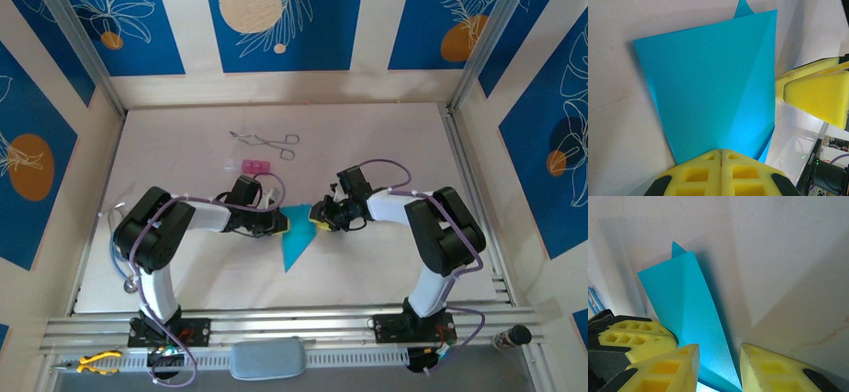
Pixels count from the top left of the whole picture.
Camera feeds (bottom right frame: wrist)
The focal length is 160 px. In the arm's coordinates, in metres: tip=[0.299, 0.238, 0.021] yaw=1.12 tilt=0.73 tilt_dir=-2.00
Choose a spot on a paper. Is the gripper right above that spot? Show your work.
Paper: pixel (682, 298)
Where the gripper would land: (726, 345)
Offset right in the picture ≈ -0.040 m
Offset up in the picture ≈ 0.018 m
Picture right, in the arm's axes = (cos(yaw), sin(yaw)) = (cos(1.12), sin(1.12)) = (0.436, 0.900)
Picture up, in the arm's axes = (-sin(yaw), cos(yaw)) = (-0.900, 0.436)
Move = offset right · picture right + offset up · picture up = -0.040 · (0.436, 0.900) + 0.018 · (-0.900, 0.436) = (-0.034, -0.028) m
Target = tip + move = (0.299, 0.238) + (-0.034, -0.028) = (0.265, 0.210) m
Length of the move = √((-0.034)² + (-0.028)²) = 0.044 m
Lined up (within 0.02 m)? 0.044 ≥ 0.02, so no
